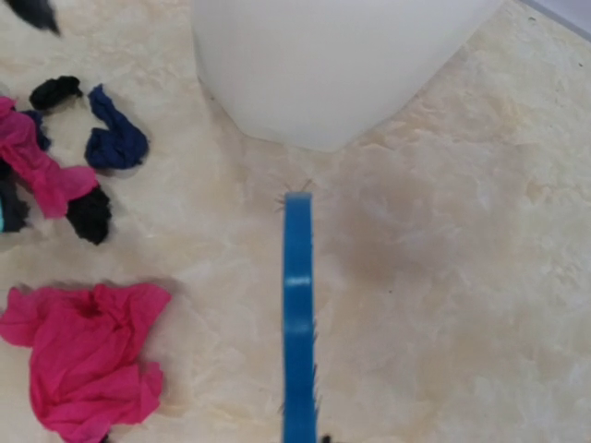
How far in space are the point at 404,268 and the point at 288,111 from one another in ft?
0.423

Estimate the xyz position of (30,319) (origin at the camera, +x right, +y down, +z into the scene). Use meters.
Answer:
(-0.146, 0.055, 0.240)

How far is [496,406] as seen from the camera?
0.946 ft

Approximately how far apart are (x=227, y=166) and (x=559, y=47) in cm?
38.2

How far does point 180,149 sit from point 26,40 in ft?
0.512

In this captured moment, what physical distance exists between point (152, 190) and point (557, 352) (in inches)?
12.13

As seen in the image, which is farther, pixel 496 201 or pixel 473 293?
pixel 496 201

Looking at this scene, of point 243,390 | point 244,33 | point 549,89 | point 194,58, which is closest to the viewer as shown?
point 244,33

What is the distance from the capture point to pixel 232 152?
1.040ft

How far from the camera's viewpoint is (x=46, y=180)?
0.822 feet

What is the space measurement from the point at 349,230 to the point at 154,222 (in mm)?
127

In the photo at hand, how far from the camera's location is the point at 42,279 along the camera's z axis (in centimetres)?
26.1

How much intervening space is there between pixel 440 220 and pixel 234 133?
159 millimetres

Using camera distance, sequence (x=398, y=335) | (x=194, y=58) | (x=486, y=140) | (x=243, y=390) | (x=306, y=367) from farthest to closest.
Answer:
(x=486, y=140)
(x=194, y=58)
(x=398, y=335)
(x=243, y=390)
(x=306, y=367)

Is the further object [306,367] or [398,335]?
[398,335]

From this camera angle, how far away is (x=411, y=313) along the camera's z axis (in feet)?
0.987

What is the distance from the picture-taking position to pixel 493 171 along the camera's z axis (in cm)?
35.9

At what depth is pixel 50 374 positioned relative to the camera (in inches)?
8.92

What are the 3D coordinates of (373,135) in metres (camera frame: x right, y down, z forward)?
(0.062, -0.065, 0.346)

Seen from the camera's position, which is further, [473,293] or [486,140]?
[486,140]

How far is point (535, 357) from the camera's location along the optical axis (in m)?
0.307

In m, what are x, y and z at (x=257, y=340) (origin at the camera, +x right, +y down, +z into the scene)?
(-0.020, 0.070, 0.275)

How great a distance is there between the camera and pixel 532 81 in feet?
1.345
